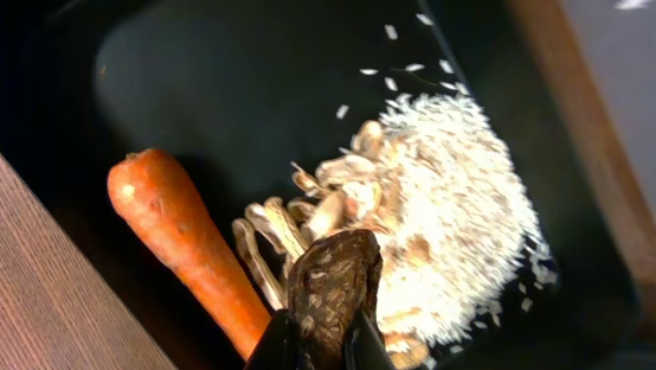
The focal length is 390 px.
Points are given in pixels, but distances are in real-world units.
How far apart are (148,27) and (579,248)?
0.25 metres

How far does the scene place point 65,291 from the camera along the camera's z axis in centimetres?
18.6

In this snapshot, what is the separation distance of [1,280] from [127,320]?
6.1cm

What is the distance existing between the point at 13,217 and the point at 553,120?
0.27 meters

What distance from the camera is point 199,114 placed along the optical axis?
17.9cm

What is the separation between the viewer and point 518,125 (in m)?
0.20

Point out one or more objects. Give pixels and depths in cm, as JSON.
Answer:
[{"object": "orange carrot", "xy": [187, 252], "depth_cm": 16.1}, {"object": "beige food scraps", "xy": [430, 234], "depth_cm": 19.4}, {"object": "shallow black tray", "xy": [217, 85], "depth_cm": 17.8}]

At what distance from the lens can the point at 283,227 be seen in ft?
0.55

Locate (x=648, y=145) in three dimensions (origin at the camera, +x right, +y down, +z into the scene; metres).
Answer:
(0.167, -0.021, 0.201)

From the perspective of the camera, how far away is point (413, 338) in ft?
0.68

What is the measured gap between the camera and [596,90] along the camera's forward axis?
199mm

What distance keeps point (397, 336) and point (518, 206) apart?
9.3 centimetres

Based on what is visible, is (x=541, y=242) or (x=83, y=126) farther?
(x=541, y=242)

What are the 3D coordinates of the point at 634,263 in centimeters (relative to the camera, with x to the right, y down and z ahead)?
(17.6, 4.5, 22.0)

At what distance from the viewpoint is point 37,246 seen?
0.18 metres

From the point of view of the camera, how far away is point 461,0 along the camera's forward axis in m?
0.18

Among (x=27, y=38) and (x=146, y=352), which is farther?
(x=146, y=352)
